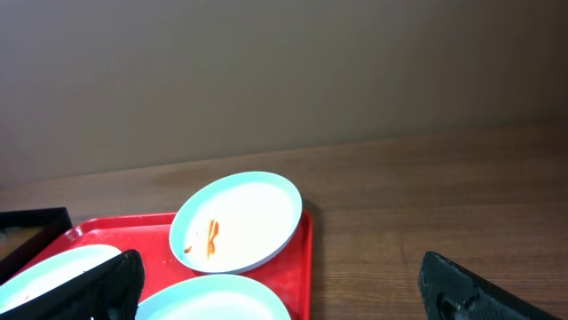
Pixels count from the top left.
> closest to cam between the surface at (379, 105) and the surface at (388, 283)?
The surface at (388, 283)
> please estimate depth for the surface at (539, 76)
No need to be exact.
532 millimeters
> Seen from the camera, which is farther off, the surface at (32, 221) or the surface at (139, 105)?
The surface at (139, 105)
> Find the distance between the surface at (133, 53) and the camera. No need to be exact.
579 millimeters
> how far is it the surface at (139, 105) to the surface at (133, 53)
No need to be exact.
108 millimeters
> what is distance of the surface at (226, 155) to the camera
No need to be exact.
665 millimeters
> Checking: how far is the surface at (32, 221) from the surface at (379, 105)? No need to be exact.
673 millimeters
